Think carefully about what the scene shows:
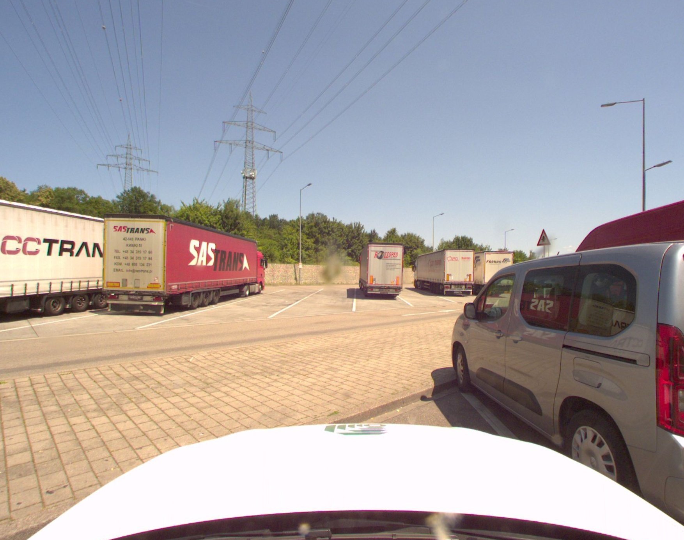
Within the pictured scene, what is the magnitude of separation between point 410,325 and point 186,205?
39745 mm

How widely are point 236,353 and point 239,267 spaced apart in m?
18.1

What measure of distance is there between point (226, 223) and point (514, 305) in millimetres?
44488

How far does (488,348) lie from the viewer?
4117 millimetres

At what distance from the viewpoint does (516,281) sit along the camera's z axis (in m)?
3.75

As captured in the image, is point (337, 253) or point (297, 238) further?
point (337, 253)

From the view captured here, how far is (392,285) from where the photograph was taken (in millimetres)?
26700

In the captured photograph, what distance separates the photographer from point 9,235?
12815mm

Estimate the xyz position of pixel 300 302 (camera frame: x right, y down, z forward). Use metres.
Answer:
(-2.56, 1.98, 23.00)

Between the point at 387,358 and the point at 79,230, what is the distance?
600 inches

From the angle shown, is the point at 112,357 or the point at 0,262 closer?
the point at 112,357

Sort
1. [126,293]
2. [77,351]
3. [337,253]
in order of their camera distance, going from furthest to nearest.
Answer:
[337,253], [126,293], [77,351]

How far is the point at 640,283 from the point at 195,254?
18023 millimetres

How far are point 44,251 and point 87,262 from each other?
2.33 metres

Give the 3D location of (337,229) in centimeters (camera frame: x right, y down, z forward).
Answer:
(-73, -633, 6000)

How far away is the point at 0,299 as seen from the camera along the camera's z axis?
12.8 m

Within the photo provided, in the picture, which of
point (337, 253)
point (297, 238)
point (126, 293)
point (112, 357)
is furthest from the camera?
point (337, 253)

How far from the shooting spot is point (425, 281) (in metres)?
41.3

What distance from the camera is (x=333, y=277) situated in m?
53.1

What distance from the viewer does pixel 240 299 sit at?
24791mm

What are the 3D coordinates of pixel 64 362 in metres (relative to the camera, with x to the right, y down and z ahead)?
(-5.07, 1.66, 6.97)

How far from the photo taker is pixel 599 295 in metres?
2.81

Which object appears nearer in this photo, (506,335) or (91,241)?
(506,335)
